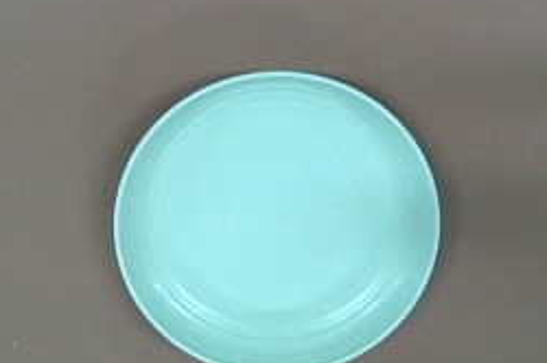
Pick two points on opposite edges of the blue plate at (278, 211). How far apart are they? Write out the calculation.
Actual size ≈ 19.7 cm
Edge pixels: (114, 224), (438, 224)
Size in the image = 438 - 114 = 324 px
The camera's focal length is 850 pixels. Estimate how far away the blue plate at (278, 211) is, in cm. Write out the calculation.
Depth = focal length × actual size / size in the image = 850 × 19.7 / 324 = 51.7 cm
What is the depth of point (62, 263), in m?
0.54
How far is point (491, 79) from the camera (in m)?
0.52
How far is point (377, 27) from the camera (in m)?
0.51
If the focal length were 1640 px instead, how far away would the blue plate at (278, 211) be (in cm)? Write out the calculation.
Depth = focal length × actual size / size in the image = 1640 × 19.7 / 324 = 99.7 cm
